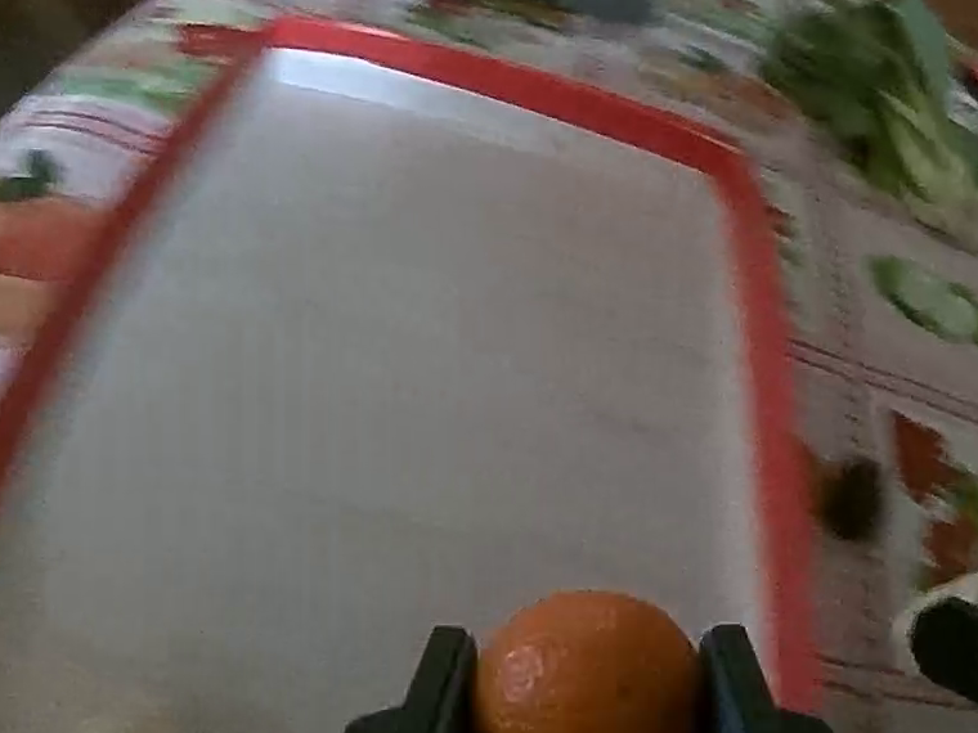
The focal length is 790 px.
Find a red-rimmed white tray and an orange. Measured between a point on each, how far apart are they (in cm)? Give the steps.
Red-rimmed white tray: pixel (420, 338), depth ~ 22.9 cm
Orange: pixel (584, 686), depth ~ 9.9 cm
Gap across the image ~ 7.9 cm
Depth gap = 22.9 - 9.9 = 13.0 cm
Straight-line distance = sqrt(gap across the image**2 + depth gap**2) = sqrt(7.9**2 + 13.0**2) = 15.2 cm
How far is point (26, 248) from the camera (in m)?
0.196
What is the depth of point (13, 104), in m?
0.615
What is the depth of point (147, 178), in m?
0.204
